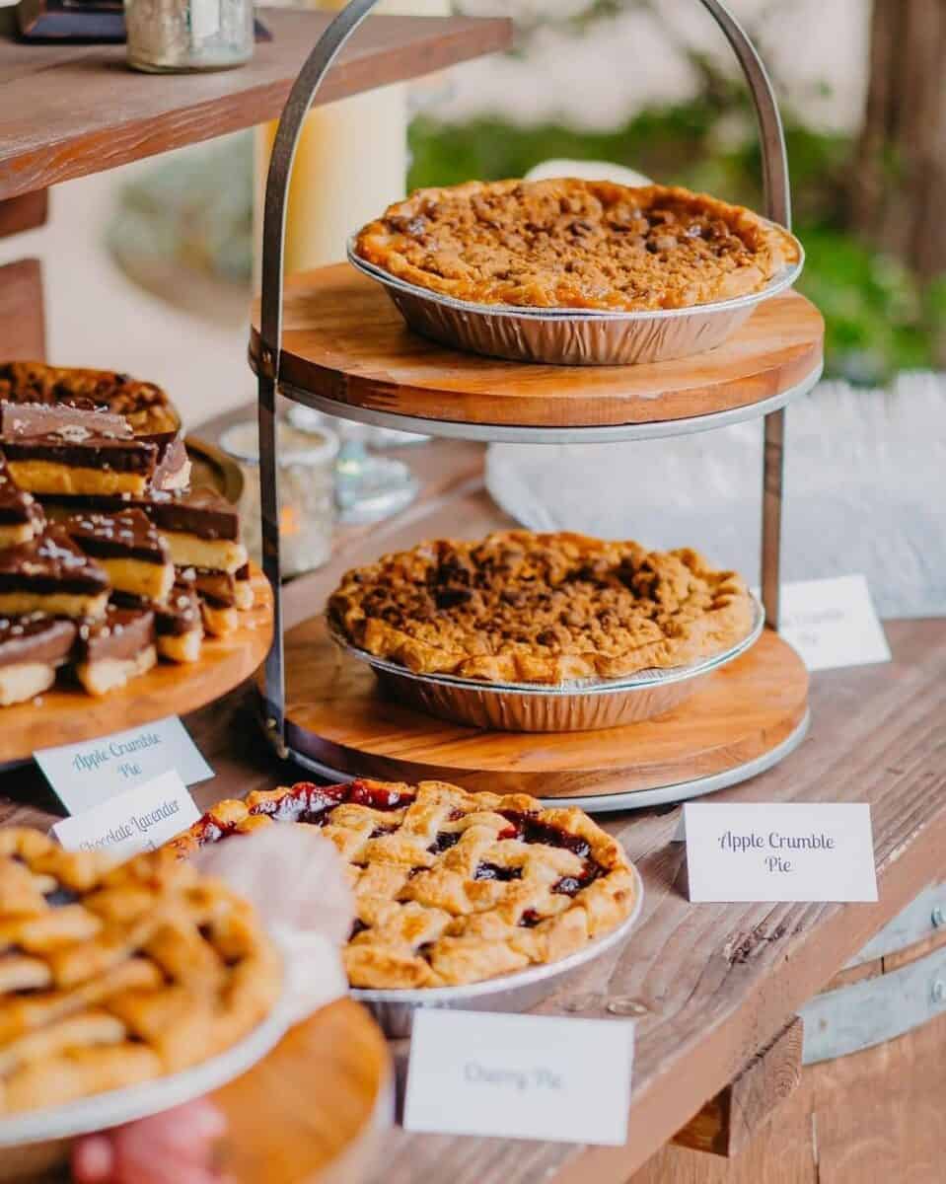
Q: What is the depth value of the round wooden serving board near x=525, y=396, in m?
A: ~1.258 m
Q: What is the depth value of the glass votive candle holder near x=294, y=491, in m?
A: ~1.669 m
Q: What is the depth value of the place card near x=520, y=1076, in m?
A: ~1.134 m
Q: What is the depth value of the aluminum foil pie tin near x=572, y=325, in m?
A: ~1.272 m
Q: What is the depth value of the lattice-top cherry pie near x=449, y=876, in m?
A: ~1.217 m
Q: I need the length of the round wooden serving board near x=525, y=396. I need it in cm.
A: ~28.5 cm
